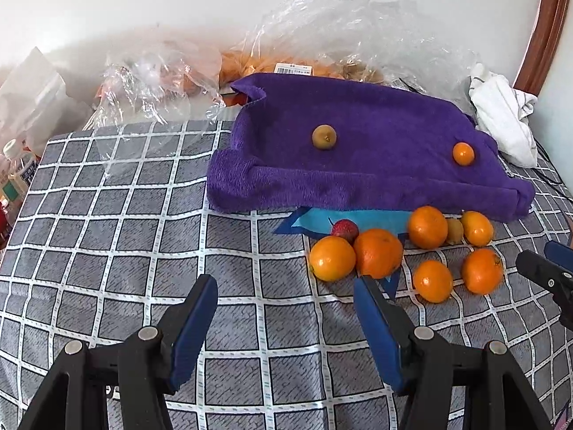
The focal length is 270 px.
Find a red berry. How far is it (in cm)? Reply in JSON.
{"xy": [345, 227], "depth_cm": 21.0}
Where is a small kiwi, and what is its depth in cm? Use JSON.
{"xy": [323, 136], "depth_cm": 27.5}
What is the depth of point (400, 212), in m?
0.248
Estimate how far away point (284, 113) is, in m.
0.333
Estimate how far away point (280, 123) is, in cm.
31.7
